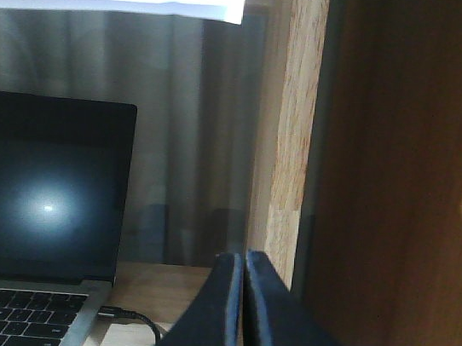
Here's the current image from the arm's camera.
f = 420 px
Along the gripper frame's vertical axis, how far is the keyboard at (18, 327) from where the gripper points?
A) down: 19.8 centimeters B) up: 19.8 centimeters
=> A) down: 19.8 centimeters
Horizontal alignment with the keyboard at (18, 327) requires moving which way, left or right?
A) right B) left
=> B) left
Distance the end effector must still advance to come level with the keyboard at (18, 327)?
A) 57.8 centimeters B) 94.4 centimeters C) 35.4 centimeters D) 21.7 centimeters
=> D) 21.7 centimeters
